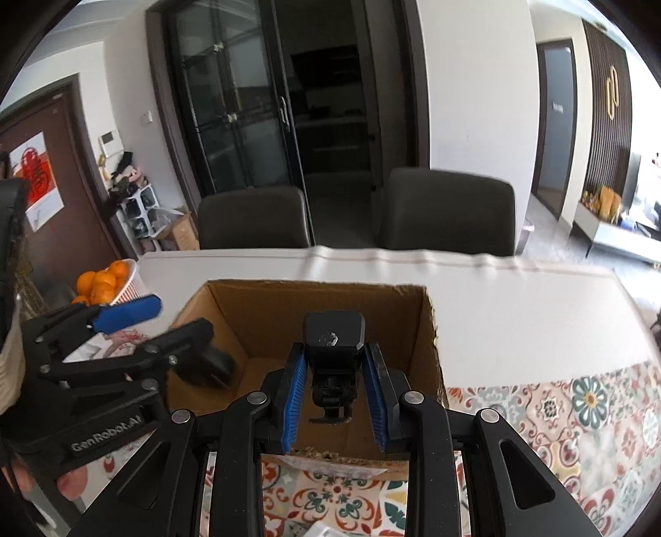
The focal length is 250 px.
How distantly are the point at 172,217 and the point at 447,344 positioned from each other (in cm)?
183.9

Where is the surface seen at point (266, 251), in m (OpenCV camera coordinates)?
(-0.159, -0.077, 0.583)

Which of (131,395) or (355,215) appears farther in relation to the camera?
(355,215)

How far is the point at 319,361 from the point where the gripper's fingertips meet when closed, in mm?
20

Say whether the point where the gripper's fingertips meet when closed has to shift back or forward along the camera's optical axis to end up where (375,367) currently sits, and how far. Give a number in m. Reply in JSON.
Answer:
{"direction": "back", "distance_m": 0.032}

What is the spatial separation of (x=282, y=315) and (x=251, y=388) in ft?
0.400

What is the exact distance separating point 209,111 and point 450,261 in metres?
1.601

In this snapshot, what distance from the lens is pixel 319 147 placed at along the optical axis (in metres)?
2.896

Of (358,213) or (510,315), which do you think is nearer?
(510,315)

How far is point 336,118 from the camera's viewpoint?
8.816 ft

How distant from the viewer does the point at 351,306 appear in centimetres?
24.4

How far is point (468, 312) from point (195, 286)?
1.827ft

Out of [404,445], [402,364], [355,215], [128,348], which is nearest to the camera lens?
[404,445]

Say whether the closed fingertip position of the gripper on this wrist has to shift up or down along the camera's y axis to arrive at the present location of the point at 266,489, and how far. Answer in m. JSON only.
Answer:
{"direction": "down", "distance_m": 0.196}

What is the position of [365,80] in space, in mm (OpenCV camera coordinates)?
(174, -1124, 1067)

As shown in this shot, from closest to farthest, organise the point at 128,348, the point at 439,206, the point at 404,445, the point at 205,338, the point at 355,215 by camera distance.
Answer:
the point at 404,445
the point at 205,338
the point at 128,348
the point at 439,206
the point at 355,215

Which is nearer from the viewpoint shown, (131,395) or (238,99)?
(131,395)

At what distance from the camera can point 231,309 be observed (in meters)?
0.286

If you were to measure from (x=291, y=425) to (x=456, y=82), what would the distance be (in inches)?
52.15

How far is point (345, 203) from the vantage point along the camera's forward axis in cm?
239.7

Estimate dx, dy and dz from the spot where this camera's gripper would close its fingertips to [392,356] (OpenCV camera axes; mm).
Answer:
(68, 49, 160)

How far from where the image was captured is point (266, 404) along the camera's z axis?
7.4cm

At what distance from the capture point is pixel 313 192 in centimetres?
274.8

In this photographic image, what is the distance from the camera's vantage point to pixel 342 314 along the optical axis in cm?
11.7

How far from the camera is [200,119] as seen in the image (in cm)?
120.7

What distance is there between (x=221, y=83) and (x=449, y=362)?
1696mm

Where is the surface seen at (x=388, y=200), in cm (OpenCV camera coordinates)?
(14.8, -22.5, 65.1)
